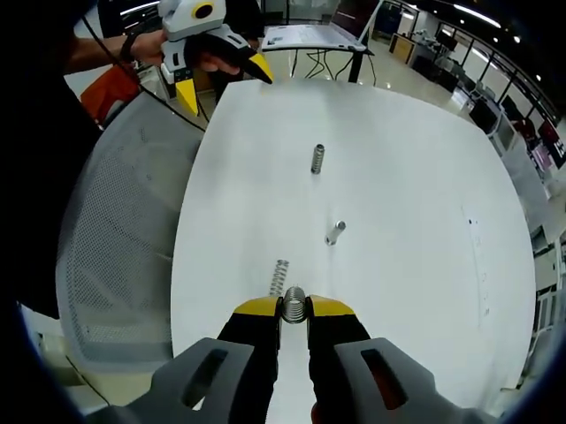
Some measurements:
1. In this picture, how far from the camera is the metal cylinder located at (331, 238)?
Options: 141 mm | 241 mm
241 mm
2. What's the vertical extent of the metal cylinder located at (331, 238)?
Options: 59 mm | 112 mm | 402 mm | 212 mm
59 mm
